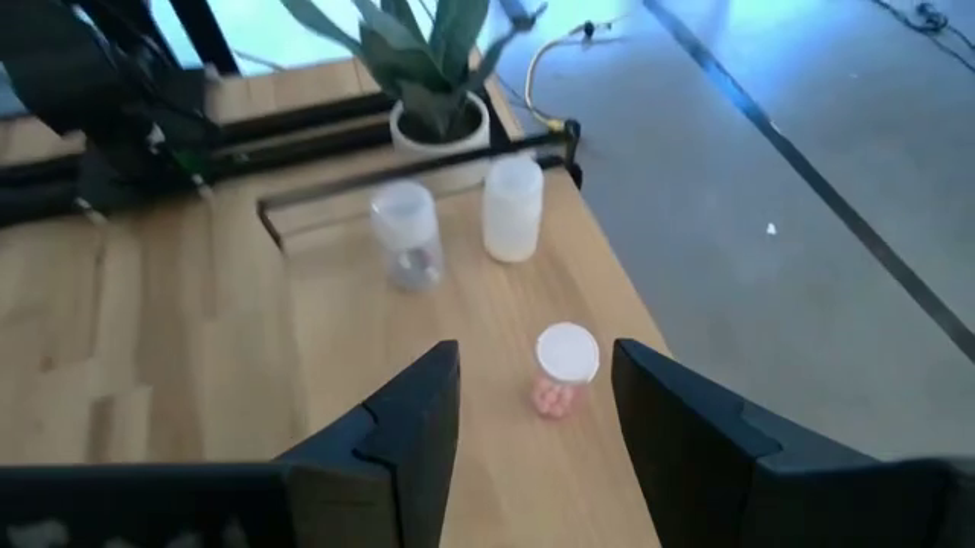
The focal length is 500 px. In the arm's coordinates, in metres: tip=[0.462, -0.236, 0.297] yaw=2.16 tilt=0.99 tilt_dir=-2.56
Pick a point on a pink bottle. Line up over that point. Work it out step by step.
Pink bottle: pixel (567, 349)
Where the gripper would land: (514, 508)
Error right in the image ≈ 0.021 m
Error up in the image ≈ 0.049 m
Image right, in the arm's axes = (cos(yaw), sin(yaw)) = (cos(2.16), sin(2.16)) = (-0.556, 0.831)
Image up, in the arm's axes = (-sin(yaw), cos(yaw)) = (-0.831, -0.556)
Move = error right * image right + error up * image up = 0.021 * (-0.556, 0.831) + 0.049 * (-0.831, -0.556) = (-0.052, -0.010) m
New position = tip + move = (0.462, -0.236) + (-0.052, -0.010) = (0.410, -0.246) m
Distance to move = sqrt((-0.052)^2 + (-0.010)^2) = 0.053 m
Already lined up (within 0.02 m)? 0.053 >= 0.02, so no
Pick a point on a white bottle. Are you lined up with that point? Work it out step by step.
White bottle: pixel (515, 177)
Where the gripper would land: (514, 508)
Error right in the image ≈ 0.000 m
Error up in the image ≈ 0.148 m
Image right, in the arm's axes = (cos(yaw), sin(yaw)) = (cos(2.16), sin(2.16)) = (-0.556, 0.831)
Image up, in the arm's axes = (-sin(yaw), cos(yaw)) = (-0.831, -0.556)
Move = error right * image right + error up * image up = 0.000 * (-0.556, 0.831) + 0.148 * (-0.831, -0.556) = (-0.123, -0.082) m
New position = tip + move = (0.462, -0.236) + (-0.123, -0.082) = (0.339, -0.318) m
Distance to move = sqrt((-0.123)^2 + (-0.082)^2) = 0.148 m
Lined up (within 0.02 m)? 0.148 >= 0.02, so no
